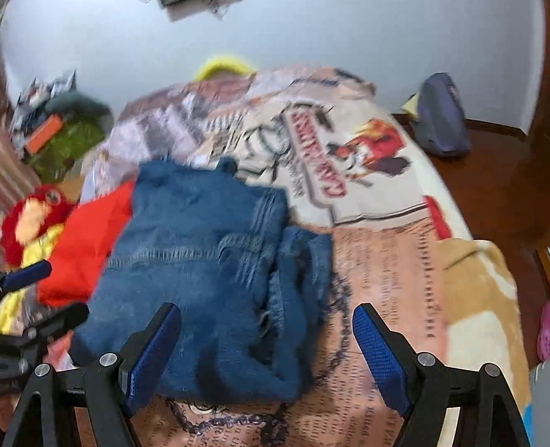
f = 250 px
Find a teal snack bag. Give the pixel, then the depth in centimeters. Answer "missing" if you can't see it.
missing
